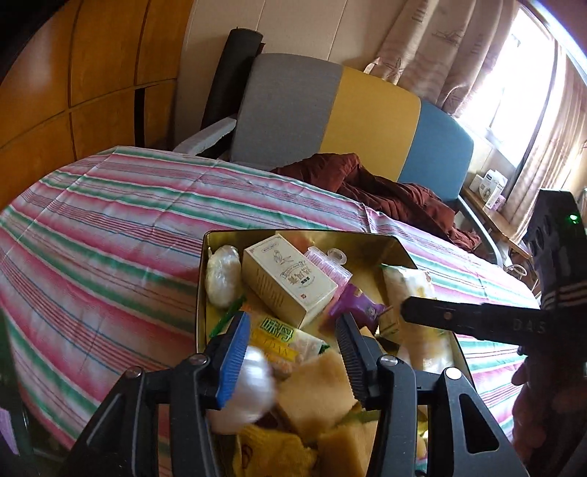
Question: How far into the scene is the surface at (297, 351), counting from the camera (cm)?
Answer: About 20.1 centimetres

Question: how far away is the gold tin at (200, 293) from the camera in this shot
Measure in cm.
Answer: About 19.7 centimetres

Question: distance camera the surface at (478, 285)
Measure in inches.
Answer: About 16.0 inches

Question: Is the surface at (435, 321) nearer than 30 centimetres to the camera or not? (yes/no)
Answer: Yes

